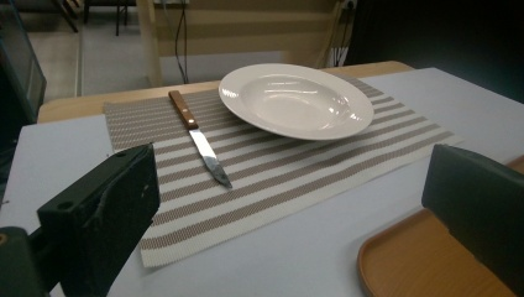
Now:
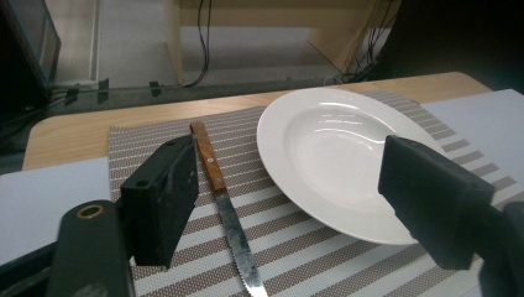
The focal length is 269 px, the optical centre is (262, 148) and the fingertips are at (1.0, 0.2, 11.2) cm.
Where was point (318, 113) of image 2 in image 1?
[269, 81]
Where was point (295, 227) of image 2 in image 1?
[252, 146]
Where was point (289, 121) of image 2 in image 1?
[246, 84]
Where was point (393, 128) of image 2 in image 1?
[329, 86]
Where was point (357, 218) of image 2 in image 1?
[300, 131]
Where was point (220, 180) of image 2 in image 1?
[192, 120]
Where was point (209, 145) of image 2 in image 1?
[184, 103]
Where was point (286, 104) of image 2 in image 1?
[242, 74]
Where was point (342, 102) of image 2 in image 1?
[289, 73]
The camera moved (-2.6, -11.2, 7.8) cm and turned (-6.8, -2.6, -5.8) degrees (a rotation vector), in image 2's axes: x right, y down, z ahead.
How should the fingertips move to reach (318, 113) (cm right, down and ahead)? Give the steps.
Same point in image 1: (269, 81)
Lens distortion: small
Without the rotation = (269, 81) rotated by (6.8, 2.6, 5.8) degrees = (290, 47)
Shift in y = 47 − 113 = -66 px
Pixels from centre = 47 − 148 = -101 px
Depth = (focal length × move down − pixels from centre × move ahead) ÷ shift = (269 × (-11.2) − (-101) × 7.8) ÷ (-66) = (-3012.8 − (-787.8)) ÷ (-66) = -2225 ÷ (-66) = 33.7 cm
Right of the camera = (x − centre x) × depth ÷ focal length = (318 − 262) × 33.7 ÷ 269 = 7.0 cm
Down from the camera = (y − centre y) × depth ÷ focal length = (113 − 148) × 33.7 ÷ 269 = -4.4 cm
From the fingertips = (right, down, depth) − fingertips = (7.0, -4.4, 33.7) − (1.0, 0.2, 11.2) = (6.0, -4.6, 22.5) cm
Between the fingers? no
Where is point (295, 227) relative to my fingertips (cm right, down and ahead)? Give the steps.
Same point in image 1: (252, 146)
Lens distortion: small
Without the rotation = (252, 146) rotated by (6.8, 2.6, 5.8) degrees = (266, 114)
Shift in y = 114 − 227 = -113 px
Pixels from centre = 114 − 148 = -34 px
Depth = (focal length × move down − pixels from centre × move ahead) ÷ shift = (269 × (-11.2) − (-34) × 7.8) ÷ (-113) = (-3012.8 − (-265.2)) ÷ (-113) = -2747.6 ÷ (-113) = 24.3 cm
Right of the camera = (x − centre x) × depth ÷ focal length = (295 − 262) × 24.3 ÷ 269 = 3.0 cm
Down from the camera = (y − centre y) × depth ÷ focal length = (227 − 148) × 24.3 ÷ 269 = 7.1 cm
From the fingertips = (right, down, depth) − fingertips = (3.0, 7.1, 24.3) − (1.0, 0.2, 11.2) = (2.0, 6.9, 13.1) cm
Between the fingers? no
